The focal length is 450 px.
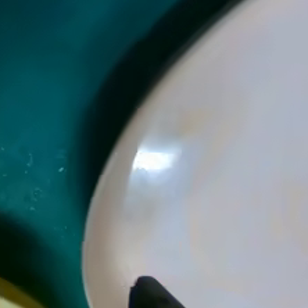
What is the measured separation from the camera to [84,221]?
155mm

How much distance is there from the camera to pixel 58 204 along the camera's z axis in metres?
0.148

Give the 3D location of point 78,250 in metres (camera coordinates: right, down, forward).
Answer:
(-0.027, 0.035, 0.161)

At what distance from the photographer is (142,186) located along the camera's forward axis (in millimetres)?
145

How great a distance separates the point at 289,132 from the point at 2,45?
9.1cm

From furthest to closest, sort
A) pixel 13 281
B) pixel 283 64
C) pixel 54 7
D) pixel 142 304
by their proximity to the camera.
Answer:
pixel 13 281
pixel 283 64
pixel 54 7
pixel 142 304

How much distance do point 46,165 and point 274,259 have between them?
0.310 ft

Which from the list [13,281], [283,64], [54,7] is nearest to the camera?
[54,7]

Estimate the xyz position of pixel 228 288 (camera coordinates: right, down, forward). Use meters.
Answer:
(0.027, 0.051, 0.185)

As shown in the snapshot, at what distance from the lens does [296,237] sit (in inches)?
7.01

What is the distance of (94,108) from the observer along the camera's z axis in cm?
13.1

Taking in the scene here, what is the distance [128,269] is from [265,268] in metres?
0.054

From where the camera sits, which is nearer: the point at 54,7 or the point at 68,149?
the point at 54,7

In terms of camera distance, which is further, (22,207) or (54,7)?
(22,207)

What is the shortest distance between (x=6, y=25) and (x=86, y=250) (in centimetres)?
7.4

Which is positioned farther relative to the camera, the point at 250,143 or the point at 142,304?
the point at 250,143

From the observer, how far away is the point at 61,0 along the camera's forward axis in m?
0.112

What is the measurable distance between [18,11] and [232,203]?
0.309 feet

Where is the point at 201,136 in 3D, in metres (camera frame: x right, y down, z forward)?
(0.013, -0.005, 0.142)

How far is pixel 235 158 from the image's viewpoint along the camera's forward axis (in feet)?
0.493

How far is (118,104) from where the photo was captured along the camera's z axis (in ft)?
0.435

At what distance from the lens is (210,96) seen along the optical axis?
0.442 feet
